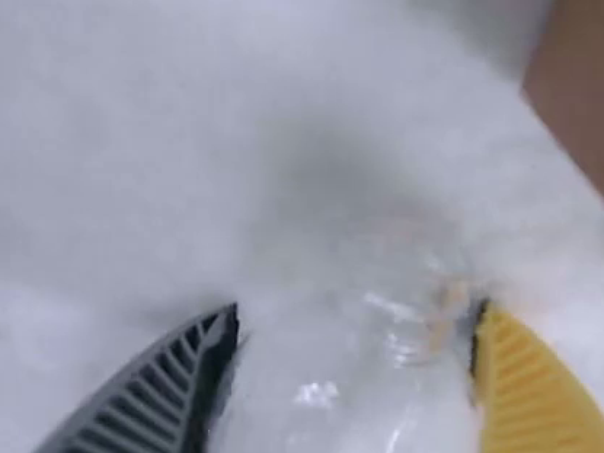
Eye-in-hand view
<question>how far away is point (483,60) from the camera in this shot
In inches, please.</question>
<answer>4 in</answer>
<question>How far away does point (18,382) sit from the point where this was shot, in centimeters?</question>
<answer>13 cm</answer>
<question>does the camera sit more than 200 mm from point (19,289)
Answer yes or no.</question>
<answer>No</answer>
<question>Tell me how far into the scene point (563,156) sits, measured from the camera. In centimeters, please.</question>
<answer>10 cm</answer>
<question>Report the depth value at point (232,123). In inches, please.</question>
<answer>4 in</answer>
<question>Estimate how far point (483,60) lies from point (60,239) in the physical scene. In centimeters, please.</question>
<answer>7 cm</answer>
